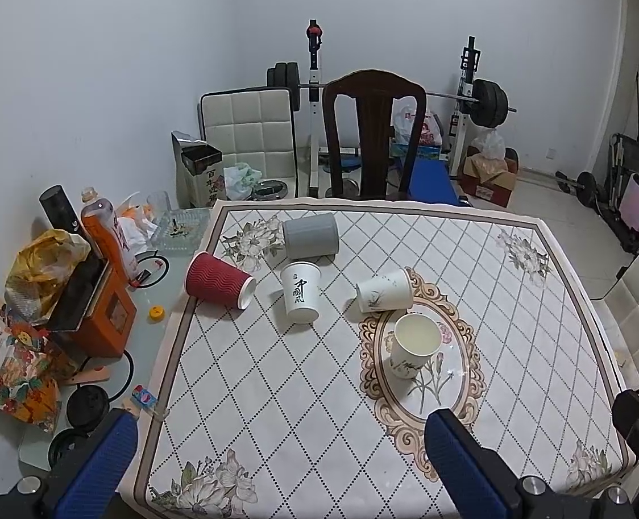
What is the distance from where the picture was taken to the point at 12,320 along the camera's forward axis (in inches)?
16.49

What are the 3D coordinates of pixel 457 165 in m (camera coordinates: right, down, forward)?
(1.018, -0.708, 2.375)

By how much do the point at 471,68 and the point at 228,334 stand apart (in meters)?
2.254

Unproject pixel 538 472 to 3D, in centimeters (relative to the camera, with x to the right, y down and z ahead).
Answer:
(36.2, 31.3, 39.5)

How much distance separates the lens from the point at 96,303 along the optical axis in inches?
19.10

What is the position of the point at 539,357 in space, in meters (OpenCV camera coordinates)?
(0.429, 0.168, 0.554)

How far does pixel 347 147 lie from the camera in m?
2.604

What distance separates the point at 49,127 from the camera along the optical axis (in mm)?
532

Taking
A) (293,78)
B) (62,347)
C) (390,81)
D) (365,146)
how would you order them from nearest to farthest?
(62,347)
(390,81)
(365,146)
(293,78)

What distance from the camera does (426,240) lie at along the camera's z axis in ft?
2.581

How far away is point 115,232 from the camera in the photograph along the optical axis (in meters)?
0.612

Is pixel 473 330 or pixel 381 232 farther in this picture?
pixel 381 232

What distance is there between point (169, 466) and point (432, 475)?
1.267ft

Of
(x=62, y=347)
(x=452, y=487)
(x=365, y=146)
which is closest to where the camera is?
(x=452, y=487)

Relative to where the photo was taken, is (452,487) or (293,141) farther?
(293,141)

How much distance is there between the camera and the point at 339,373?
0.538 m

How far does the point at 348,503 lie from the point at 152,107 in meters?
1.191

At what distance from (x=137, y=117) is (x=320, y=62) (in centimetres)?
160.9

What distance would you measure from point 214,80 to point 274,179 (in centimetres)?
66.2

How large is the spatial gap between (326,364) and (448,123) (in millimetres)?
2435

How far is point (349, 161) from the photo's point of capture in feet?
8.069

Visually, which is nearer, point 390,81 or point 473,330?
point 473,330

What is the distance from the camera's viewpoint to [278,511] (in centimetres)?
37.2
